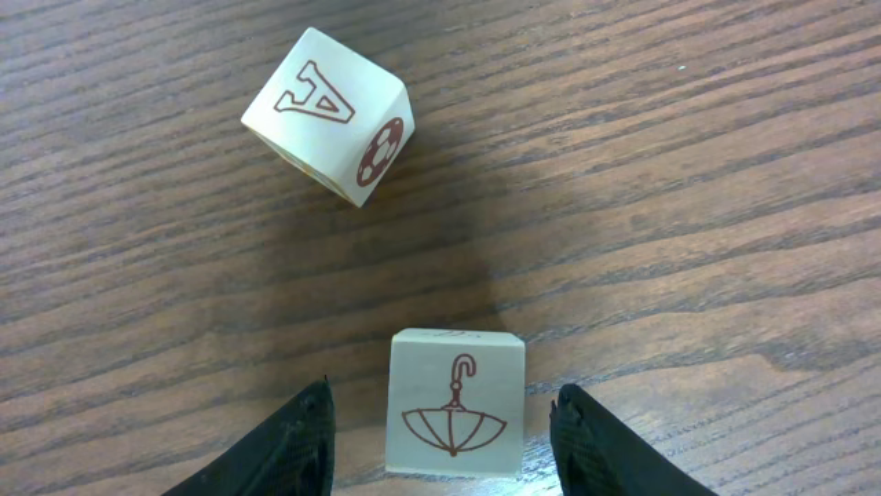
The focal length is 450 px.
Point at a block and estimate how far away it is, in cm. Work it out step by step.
Location: (328, 115)
Edges: (273, 73), (396, 155)
Span in the image = √((396 - 273)² + (155 - 73)²) = 148 px
Physical span ≈ 3.9 cm
Depth = focal length · physical span / span in the image = 450 · 3.9 / 148 = 11.9 cm
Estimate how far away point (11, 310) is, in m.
0.136
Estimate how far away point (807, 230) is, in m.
0.133
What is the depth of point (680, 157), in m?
0.137
